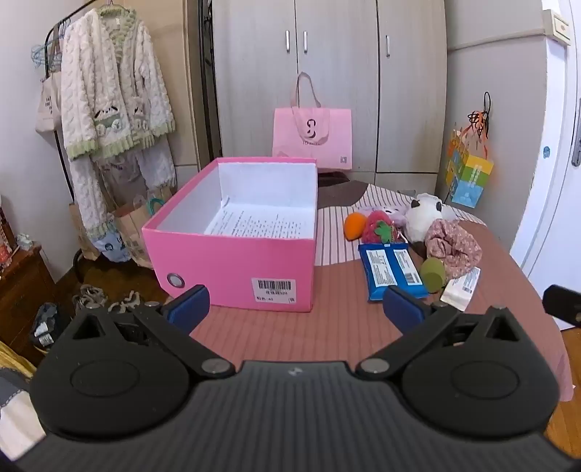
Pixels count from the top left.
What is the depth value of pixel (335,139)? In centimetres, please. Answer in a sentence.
From where the picture was taken, pixel (335,139) is about 102.1 centimetres away.
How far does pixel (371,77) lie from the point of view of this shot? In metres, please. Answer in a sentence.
In this image, the depth of pixel (371,77) is roughly 1.003 metres.
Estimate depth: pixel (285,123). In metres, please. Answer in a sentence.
Pixel (285,123) is at a depth of 1.035 metres.
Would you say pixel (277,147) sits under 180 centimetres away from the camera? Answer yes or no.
Yes.
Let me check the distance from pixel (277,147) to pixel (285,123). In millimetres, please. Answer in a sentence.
The vector from pixel (277,147) to pixel (285,123) has a length of 105 millimetres.
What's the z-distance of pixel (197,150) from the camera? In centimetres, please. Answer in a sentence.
Along the camera's viewing axis, pixel (197,150) is 127.3 centimetres out.
